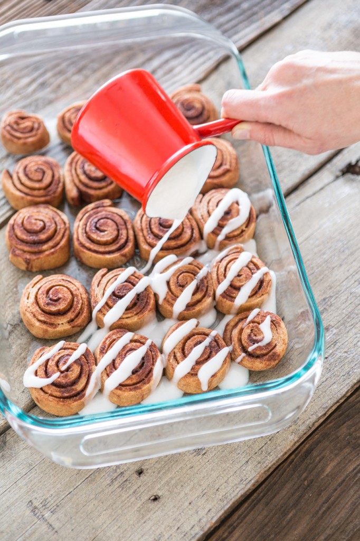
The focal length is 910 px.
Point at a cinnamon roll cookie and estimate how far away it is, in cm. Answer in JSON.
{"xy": [126, 367], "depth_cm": 57.2}
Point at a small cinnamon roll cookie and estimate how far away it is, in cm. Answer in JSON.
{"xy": [239, 280], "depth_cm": 60.8}
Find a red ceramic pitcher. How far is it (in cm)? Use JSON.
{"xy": [145, 143], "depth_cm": 55.3}
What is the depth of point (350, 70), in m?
0.558
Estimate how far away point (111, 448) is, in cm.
56.3
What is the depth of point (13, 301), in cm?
62.3
